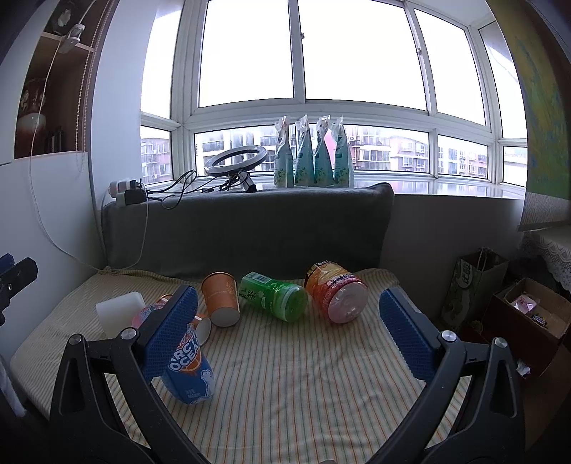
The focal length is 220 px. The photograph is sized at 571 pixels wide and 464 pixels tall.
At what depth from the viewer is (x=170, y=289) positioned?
45.7 centimetres

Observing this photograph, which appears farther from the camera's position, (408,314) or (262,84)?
(262,84)

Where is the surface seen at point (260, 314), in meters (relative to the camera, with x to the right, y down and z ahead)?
(-0.048, 0.164, 0.380)

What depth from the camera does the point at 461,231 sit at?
20.27 inches

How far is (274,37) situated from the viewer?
101.5cm

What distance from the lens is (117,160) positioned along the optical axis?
622 millimetres

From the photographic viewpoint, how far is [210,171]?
0.760 meters

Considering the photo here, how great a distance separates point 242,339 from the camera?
0.316 metres

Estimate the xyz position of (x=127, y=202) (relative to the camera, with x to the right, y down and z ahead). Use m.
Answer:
(-0.464, -0.068, 0.518)

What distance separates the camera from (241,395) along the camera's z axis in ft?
0.689

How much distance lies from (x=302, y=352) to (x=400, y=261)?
1.290 ft

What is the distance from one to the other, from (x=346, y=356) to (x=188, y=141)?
1.351 meters

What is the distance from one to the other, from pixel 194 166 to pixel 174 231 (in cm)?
87.8

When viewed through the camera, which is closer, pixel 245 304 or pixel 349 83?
pixel 245 304

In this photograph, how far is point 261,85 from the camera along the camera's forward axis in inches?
44.17

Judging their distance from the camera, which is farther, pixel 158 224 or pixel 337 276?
pixel 158 224

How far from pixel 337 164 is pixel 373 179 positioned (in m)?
0.635

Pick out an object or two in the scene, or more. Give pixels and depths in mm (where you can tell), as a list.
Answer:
- green bottle (275,294): 348 mm
- orange cup (221,298): 342 mm
- white cup (120,312): 272 mm
- paper bag (471,286): 456 mm
- box (535,314)
- grey cushion (250,228): 519 mm
